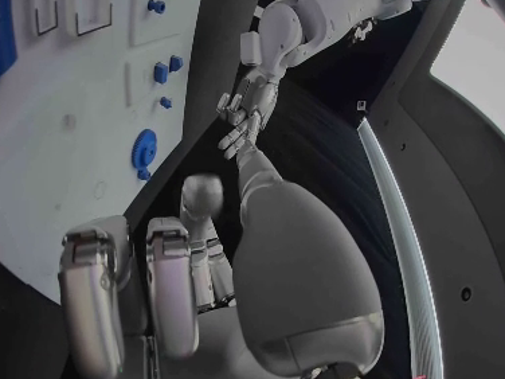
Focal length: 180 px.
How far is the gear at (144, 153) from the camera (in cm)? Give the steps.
Physical span: about 7.9 cm
Endpoints: (144, 131), (144, 180)
Span in pixels = 180 - 131 = 49 px
Depth = focal length * physical span / span in pixels = 180 * 7.9 / 49 = 29.0 cm
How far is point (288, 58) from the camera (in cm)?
31.5
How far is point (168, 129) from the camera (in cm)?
37.8
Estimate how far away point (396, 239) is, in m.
1.314
